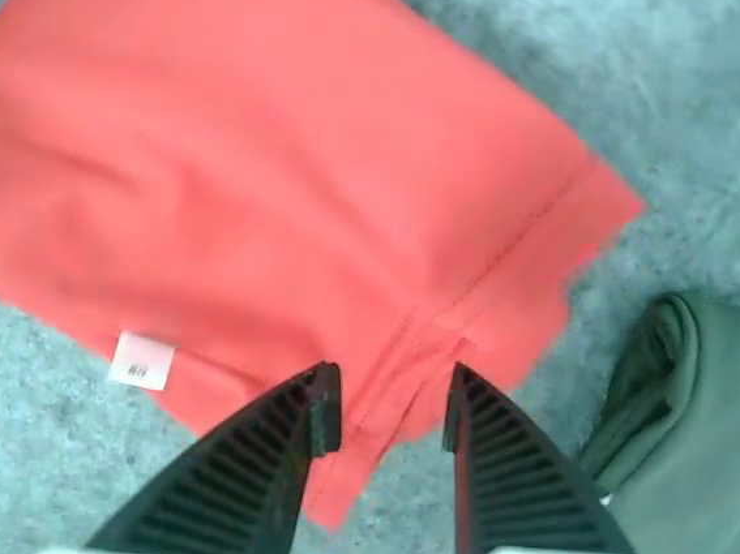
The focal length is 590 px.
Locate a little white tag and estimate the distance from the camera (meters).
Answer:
(142, 360), 0.201 meters

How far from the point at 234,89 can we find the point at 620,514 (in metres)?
0.189

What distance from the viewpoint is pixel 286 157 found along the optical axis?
166 millimetres

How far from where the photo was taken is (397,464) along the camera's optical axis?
233 millimetres

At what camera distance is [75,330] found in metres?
0.202

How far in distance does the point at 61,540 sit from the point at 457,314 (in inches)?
7.66

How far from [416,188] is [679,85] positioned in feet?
0.280

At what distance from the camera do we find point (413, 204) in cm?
17.6

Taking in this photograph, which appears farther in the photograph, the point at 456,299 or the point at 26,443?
the point at 26,443

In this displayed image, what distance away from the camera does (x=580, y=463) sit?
0.225 metres

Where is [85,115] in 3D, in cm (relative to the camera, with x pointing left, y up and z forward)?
(7.6, 4.3, 16.0)

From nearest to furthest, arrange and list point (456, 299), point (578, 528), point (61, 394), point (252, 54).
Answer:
point (578, 528) < point (252, 54) < point (456, 299) < point (61, 394)

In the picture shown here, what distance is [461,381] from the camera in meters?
0.124

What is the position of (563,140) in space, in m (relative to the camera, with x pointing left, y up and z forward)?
(-0.059, 0.042, 0.179)

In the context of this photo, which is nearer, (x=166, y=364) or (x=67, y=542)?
(x=166, y=364)

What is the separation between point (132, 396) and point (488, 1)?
0.182 meters

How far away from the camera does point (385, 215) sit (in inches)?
6.96

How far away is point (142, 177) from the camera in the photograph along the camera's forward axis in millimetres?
166
